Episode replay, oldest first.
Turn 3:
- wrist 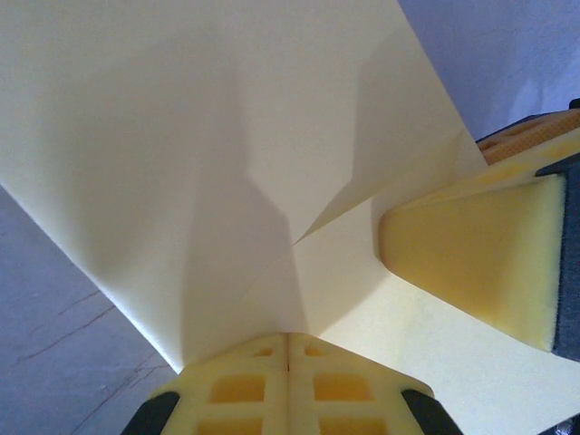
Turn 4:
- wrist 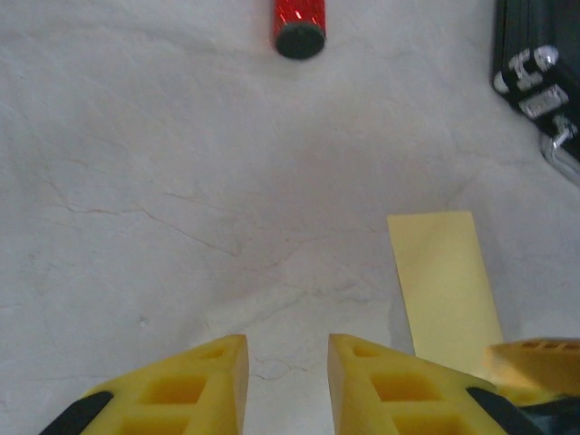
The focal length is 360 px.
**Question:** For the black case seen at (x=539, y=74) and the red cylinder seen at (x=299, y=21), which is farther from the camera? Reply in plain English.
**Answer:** Given the black case seen at (x=539, y=74) and the red cylinder seen at (x=299, y=21), the farther one from the lens is the black case.

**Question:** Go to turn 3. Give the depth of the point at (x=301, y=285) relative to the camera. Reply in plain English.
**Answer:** The point at (x=301, y=285) lies at roughly 92 millimetres from the camera.

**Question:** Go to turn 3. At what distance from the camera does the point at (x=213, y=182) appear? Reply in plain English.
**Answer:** The point at (x=213, y=182) sits 76 millimetres from the camera.

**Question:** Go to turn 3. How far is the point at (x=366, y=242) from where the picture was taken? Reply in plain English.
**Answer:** The point at (x=366, y=242) appears at a camera distance of 99 millimetres.

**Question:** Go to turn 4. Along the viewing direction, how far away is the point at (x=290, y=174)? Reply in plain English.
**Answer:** The z-distance from the camera to the point at (x=290, y=174) is 252 millimetres.

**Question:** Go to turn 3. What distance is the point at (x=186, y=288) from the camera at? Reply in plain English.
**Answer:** The picture puts the point at (x=186, y=288) at a depth of 75 millimetres.

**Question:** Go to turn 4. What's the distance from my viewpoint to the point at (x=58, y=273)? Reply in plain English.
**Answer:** The range from the camera to the point at (x=58, y=273) is 173 millimetres.

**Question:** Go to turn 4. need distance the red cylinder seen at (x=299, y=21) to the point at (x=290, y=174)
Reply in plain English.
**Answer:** The straight-line distance between the red cylinder seen at (x=299, y=21) and the point at (x=290, y=174) is 107 millimetres.

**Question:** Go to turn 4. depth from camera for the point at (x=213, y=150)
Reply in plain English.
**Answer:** The distance from the camera to the point at (x=213, y=150) is 229 millimetres.

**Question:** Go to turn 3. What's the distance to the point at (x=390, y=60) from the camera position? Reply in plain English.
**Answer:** The scene depth at the point at (x=390, y=60) is 95 millimetres.

